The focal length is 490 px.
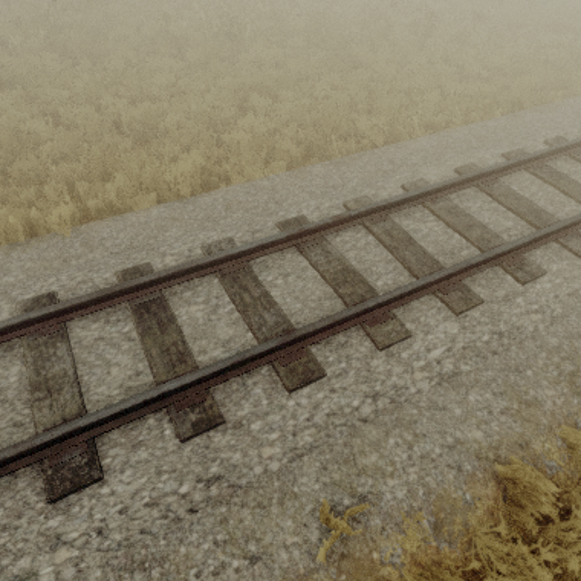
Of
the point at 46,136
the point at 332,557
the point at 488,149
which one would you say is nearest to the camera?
the point at 332,557

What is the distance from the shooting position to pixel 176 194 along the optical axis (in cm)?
799

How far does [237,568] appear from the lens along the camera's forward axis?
12.9 feet

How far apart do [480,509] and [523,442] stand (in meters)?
0.78

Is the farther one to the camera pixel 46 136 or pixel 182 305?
pixel 46 136

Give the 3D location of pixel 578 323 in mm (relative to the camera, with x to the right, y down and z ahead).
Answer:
(3448, 383, 5634)

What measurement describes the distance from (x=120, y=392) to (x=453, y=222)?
4.75m

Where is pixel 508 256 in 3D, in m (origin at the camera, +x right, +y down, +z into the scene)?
(2.84, -0.46, 6.16)

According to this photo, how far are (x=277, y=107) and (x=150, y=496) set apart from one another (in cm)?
858

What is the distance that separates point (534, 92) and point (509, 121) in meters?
2.22

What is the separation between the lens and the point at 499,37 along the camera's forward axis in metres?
14.0

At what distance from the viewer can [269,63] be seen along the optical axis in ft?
40.7

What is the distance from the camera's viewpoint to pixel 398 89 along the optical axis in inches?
432

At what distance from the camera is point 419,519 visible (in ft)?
13.6

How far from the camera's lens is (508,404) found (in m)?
4.89

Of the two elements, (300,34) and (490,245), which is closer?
(490,245)

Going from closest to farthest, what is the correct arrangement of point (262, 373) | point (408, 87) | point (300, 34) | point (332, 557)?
point (332, 557) < point (262, 373) < point (408, 87) < point (300, 34)

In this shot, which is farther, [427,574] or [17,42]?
[17,42]

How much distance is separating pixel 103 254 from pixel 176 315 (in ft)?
5.65

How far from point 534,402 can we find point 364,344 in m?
1.82

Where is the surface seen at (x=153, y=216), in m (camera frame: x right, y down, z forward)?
(-1.97, -1.10, 7.24)

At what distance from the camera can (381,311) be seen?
551 cm

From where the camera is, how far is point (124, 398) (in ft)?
15.9
